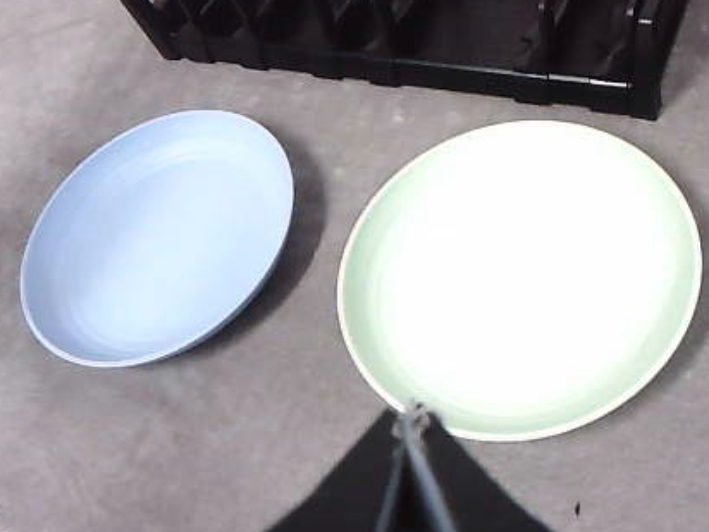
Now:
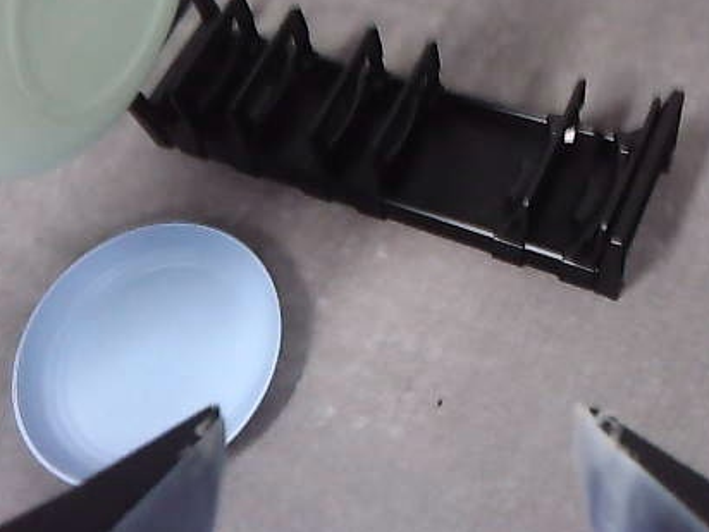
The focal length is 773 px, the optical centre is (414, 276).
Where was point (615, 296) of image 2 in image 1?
[653, 117]
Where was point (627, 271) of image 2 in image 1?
[664, 90]
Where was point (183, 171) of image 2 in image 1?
[192, 77]
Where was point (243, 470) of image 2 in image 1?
[262, 341]
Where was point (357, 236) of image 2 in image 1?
[371, 107]
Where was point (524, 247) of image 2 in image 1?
[548, 77]
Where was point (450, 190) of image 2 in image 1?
[464, 46]
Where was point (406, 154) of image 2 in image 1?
[416, 18]
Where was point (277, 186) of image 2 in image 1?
[287, 75]
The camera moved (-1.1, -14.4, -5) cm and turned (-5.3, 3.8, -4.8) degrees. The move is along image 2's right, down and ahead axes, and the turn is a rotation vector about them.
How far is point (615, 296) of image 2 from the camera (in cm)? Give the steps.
Match in image 1: (653, 117)
Lens distortion: small
With the camera's turn undone = (653, 117) rotated by (5.3, -3.8, 4.8) degrees = (618, 63)
Parallax in y = 63 − 296 = -233 px
Pixels from centre = 63 − 276 = -213 px
Depth = (focal length × move down − pixels from centre × move ahead) ÷ parallax = (773 × (-14.4) − (-213) × (-5)) ÷ (-233) = (-11131.2 − 1065) ÷ (-233) = -12196.2 ÷ (-233) = 52.3 cm
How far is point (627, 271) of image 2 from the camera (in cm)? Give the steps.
Match in image 1: (664, 90)
Lens distortion: small
With the camera's turn undone = (664, 90) rotated by (5.3, -3.8, 4.8) degrees = (632, 37)
Parallax in y = 37 − 271 = -234 px
Pixels from centre = 37 − 276 = -239 px
Depth = (focal length × move down − pixels from centre × move ahead) ÷ parallax = (773 × (-14.4) − (-239) × (-5)) ÷ (-234) = (-11131.2 − 1195) ÷ (-234) = -12326.2 ÷ (-234) = 52.7 cm
